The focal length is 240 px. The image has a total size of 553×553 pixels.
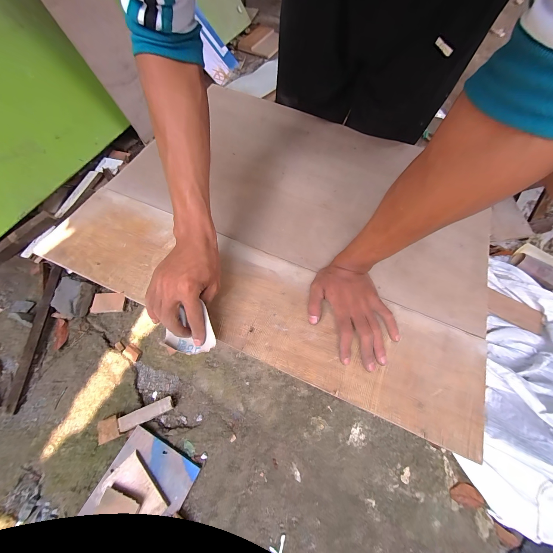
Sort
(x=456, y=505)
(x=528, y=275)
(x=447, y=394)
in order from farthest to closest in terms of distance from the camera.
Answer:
(x=528, y=275), (x=456, y=505), (x=447, y=394)

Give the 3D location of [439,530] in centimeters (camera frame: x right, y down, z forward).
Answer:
(47.4, 73.6, 68.5)

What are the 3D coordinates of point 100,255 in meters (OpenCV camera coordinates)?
(-0.301, -0.036, 0.403)

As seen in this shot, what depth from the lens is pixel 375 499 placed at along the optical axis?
710 mm

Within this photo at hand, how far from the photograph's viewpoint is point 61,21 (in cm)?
100.9

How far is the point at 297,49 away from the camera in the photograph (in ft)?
1.557

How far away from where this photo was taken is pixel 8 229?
0.958 m

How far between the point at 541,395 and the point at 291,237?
0.889 meters

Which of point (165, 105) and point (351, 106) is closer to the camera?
point (165, 105)

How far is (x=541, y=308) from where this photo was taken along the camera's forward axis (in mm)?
893

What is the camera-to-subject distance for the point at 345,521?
2.280 feet

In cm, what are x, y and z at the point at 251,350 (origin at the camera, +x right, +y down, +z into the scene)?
(-3.6, 11.0, 34.9)

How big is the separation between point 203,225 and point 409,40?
1.532 ft

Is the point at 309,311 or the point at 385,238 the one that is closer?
the point at 385,238

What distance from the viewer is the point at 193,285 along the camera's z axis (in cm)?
28.7

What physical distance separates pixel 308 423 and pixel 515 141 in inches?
33.83

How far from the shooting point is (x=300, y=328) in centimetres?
36.8

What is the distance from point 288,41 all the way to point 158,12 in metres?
0.350

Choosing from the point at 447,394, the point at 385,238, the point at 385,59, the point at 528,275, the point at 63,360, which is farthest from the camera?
the point at 528,275

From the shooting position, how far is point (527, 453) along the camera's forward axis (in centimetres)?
62.7

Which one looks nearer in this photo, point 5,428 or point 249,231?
point 249,231

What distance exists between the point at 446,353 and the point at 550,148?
0.301 m

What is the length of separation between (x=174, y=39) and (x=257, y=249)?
0.933 feet
